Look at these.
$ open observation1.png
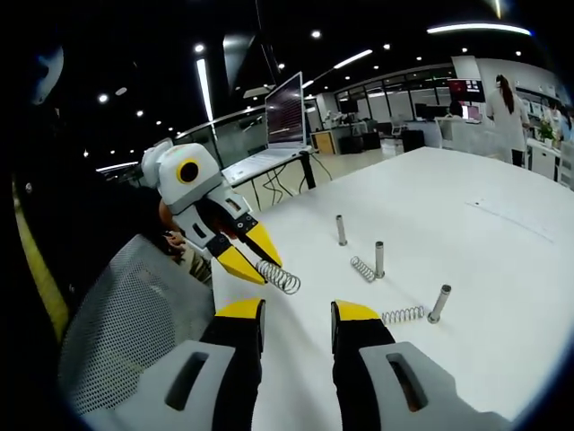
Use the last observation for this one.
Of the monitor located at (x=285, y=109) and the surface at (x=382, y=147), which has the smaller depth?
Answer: The monitor located at (x=285, y=109)
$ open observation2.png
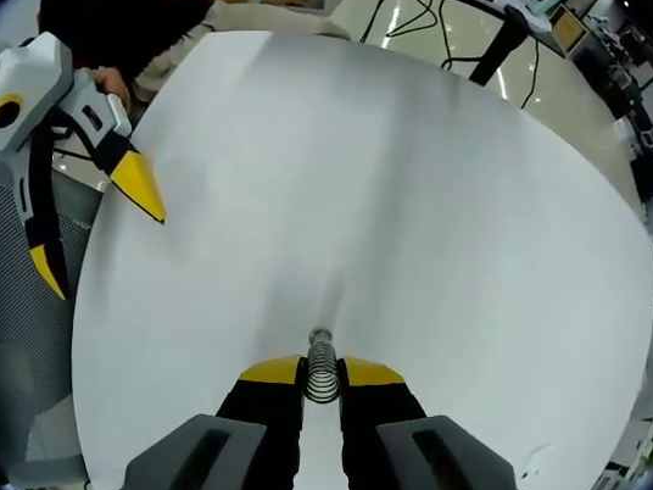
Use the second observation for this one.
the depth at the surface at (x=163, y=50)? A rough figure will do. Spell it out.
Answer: Thirty-nine centimetres
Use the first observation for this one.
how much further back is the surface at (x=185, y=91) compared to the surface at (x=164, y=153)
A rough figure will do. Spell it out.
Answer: Two hundred ninety-three centimetres
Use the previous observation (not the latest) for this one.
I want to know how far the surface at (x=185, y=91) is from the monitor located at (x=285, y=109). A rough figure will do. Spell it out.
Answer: Four hundred forty centimetres
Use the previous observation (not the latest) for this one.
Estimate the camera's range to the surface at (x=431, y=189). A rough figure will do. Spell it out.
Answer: Forty-three centimetres
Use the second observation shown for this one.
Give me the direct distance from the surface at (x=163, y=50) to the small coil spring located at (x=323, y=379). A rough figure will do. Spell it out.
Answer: Seventy-one centimetres
